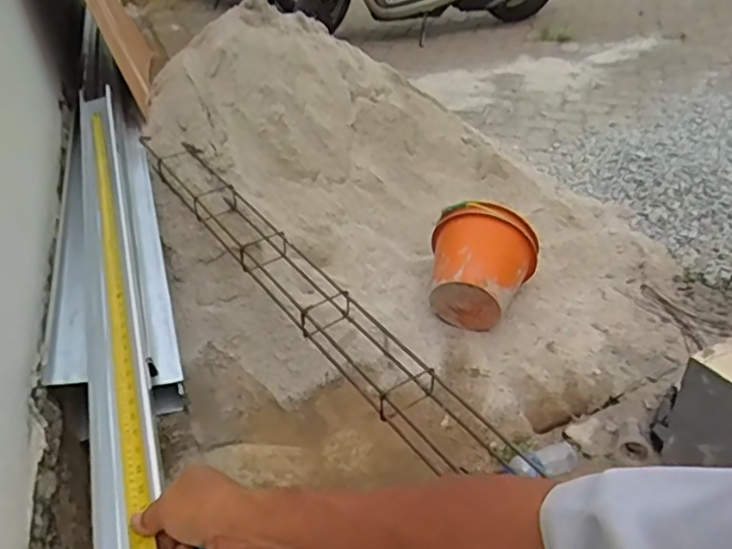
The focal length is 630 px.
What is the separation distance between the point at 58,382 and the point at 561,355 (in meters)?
1.100

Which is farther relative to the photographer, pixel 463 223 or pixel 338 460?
pixel 463 223

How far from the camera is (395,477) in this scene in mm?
1221

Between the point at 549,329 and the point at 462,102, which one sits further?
the point at 462,102

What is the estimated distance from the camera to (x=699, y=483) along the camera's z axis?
0.322 metres

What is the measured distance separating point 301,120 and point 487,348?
2.863 ft

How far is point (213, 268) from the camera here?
5.173 feet

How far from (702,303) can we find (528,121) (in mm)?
1217

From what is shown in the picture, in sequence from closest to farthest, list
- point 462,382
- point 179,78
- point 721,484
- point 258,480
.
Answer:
point 721,484
point 258,480
point 462,382
point 179,78

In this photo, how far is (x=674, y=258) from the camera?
1736 millimetres

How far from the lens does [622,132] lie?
2473 millimetres

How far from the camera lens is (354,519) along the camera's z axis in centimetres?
43.1

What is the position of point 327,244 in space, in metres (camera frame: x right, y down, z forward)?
(-0.107, -0.083, 1.750)

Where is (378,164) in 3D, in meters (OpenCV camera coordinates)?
(0.040, -0.352, 2.006)

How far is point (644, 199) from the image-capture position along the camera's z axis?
1905 millimetres

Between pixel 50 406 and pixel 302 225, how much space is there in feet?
3.008

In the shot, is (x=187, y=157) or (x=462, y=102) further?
(x=462, y=102)

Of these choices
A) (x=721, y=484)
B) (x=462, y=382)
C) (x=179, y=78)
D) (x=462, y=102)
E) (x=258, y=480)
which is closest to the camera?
(x=721, y=484)

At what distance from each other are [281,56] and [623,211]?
1144 mm

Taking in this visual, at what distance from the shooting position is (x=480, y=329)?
1.565m

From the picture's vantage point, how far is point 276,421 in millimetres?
1374

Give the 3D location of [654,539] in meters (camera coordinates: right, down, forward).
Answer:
(0.131, 0.121, 0.284)

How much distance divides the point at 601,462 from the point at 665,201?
0.937 meters
